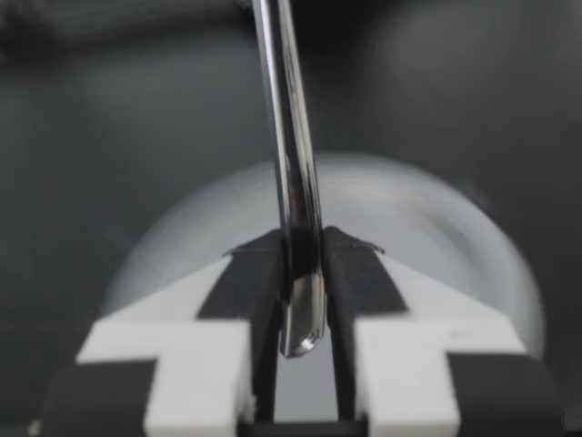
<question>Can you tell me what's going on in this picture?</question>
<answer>A gripper with black and white fingers is pinching a slim, shiny metal piece with a rounded end. Behind it, out of focus, is a pale round plate on a dark surface.</answer>
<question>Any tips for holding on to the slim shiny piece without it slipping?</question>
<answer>Grip it firmly; smooth metal slips easily.</answer>
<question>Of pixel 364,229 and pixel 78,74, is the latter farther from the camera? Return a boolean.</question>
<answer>True</answer>
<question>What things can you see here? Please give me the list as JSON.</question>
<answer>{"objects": ["shiny metal rod-like piece", "pale round plate", "black and white gripper fingers", "dark surface"]}</answer>
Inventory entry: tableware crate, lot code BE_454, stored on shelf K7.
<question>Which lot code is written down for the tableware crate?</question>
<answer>The lot code for the tableware crate is BE_454.</answer>
